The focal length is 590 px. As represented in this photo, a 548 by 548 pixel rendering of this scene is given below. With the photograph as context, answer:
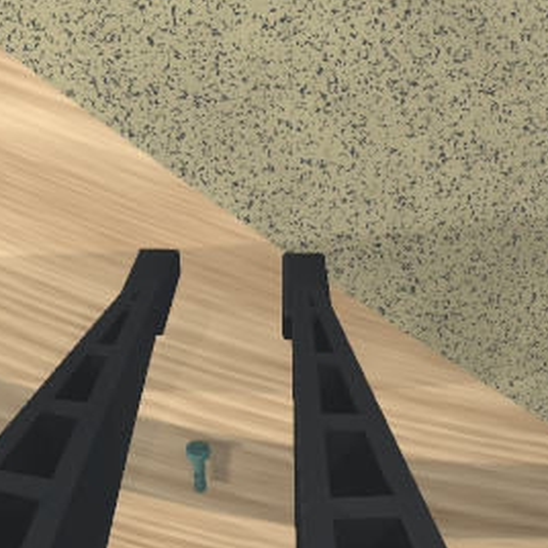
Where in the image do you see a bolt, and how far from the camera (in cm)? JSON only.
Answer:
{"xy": [199, 452], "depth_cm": 26.9}

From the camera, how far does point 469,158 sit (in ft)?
0.674

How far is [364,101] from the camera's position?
7.66 inches

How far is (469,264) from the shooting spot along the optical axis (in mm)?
228

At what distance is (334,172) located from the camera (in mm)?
208
